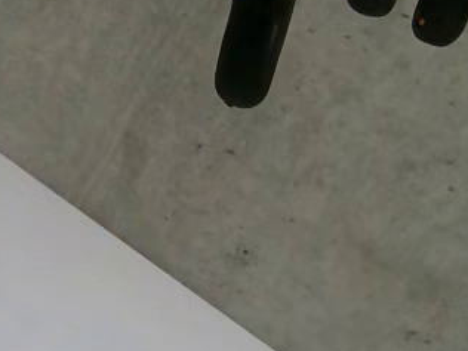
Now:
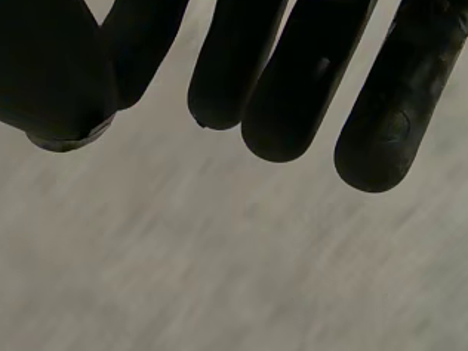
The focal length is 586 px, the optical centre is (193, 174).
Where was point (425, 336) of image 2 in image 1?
out of view
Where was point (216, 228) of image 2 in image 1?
out of view
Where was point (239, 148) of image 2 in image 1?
out of view
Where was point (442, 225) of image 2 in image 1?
out of view
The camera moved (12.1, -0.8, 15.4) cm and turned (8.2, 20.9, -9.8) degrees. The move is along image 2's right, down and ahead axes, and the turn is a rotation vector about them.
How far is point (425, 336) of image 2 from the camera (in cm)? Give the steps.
Match in image 1: out of view, so can't triangulate
Depth by eye ≈ 51.4 cm
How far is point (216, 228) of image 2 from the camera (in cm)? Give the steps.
Match in image 1: out of view, so can't triangulate
Depth by eye ≈ 51.2 cm
